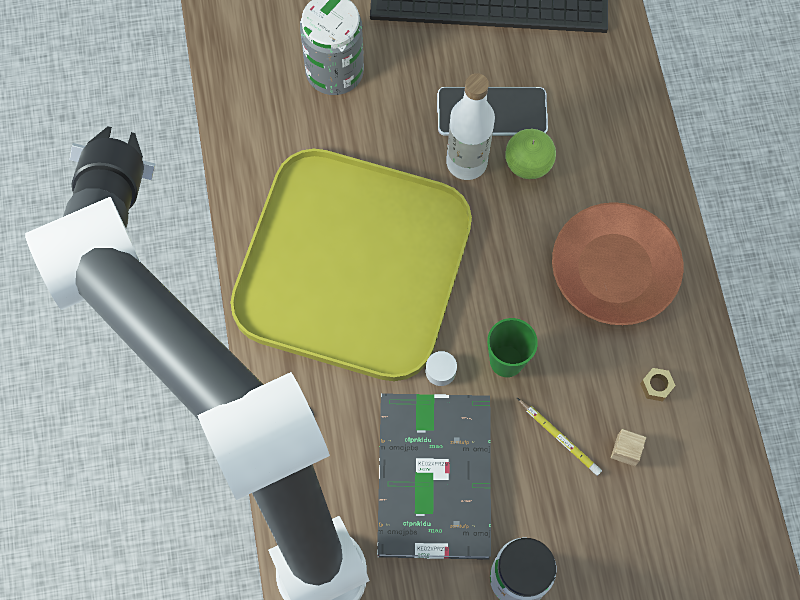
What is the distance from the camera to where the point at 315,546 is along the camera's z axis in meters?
1.432

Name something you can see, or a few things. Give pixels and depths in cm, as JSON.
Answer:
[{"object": "jar", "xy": [332, 45], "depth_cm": 178.3}, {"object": "block", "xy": [628, 447], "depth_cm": 170.8}]

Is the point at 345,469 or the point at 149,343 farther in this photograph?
the point at 345,469

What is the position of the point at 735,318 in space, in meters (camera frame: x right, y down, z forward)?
(0.715, 0.039, 2.762)

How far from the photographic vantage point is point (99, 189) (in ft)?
4.594

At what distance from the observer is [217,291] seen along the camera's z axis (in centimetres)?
277.4

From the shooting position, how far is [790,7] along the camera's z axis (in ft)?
9.892

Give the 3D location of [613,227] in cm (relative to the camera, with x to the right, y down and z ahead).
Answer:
(30.4, -10.3, 184.2)

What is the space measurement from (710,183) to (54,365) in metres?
1.474

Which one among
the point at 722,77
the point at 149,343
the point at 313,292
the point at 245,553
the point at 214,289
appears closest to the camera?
the point at 149,343

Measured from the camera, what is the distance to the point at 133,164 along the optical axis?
4.793ft

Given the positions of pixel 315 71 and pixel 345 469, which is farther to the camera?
pixel 315 71

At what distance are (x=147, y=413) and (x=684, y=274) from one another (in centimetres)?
129.0

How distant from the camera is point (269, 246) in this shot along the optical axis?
183.3 centimetres

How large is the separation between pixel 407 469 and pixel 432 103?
55.5cm

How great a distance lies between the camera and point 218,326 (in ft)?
9.015

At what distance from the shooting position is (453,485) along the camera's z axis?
5.575 ft

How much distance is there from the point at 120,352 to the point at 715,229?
1309 mm
